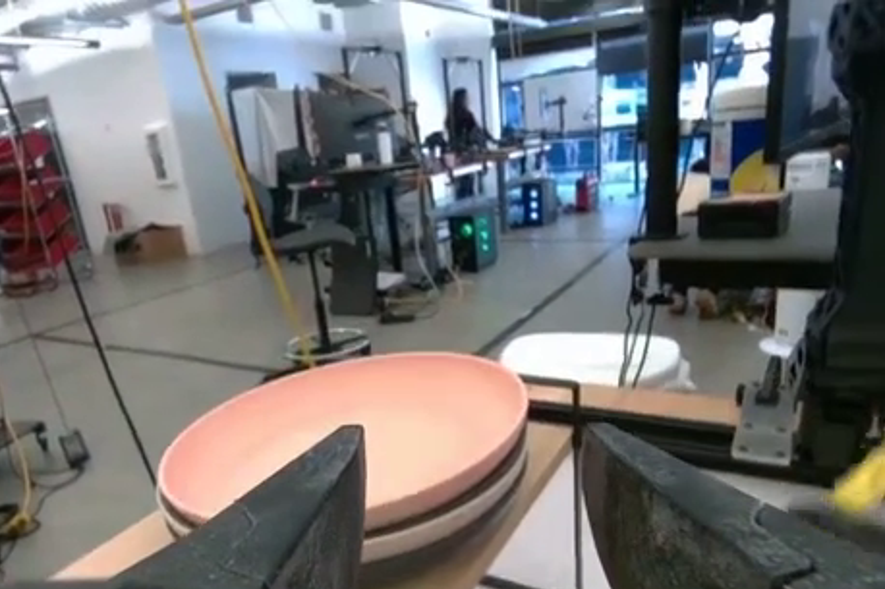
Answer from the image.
Input: How far does the hand need to go straight ahead to be even with the beige plate at pixel (447,520)?
Output: 5.4 in
Input: What up/down adjustment of the end effector, in its own frame, centers it on the beige plate at pixel (447,520)?
Output: down: 4.2 in
